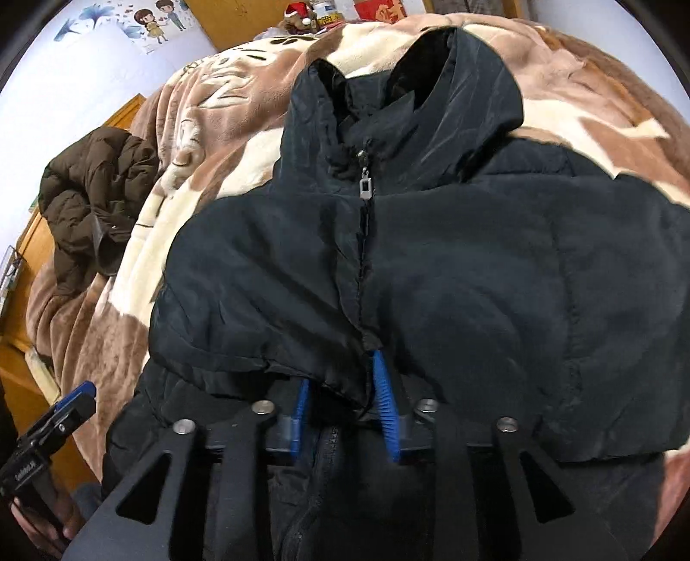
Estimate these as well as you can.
Question: how far away is the spot at column 492, row 304 from the spot at column 223, row 402
Measure in cm.
Answer: about 18.9 centimeters

Question: What's the spatial distance between the spot at column 297, row 513 and the spot at column 551, row 333, in cm?
Answer: about 17.9 centimeters

Question: For this image, determine the depth of the spot at column 410, row 511. Measure in cm.
Answer: about 9.9 centimeters

Question: What's the length of the vector from the spot at column 410, row 511 to the spot at column 115, row 296, in cm?
Answer: about 59.2 centimeters

Question: How far off is the spot at column 297, row 513 from whoever took this picture, in cm?
Answer: about 11.8 centimeters

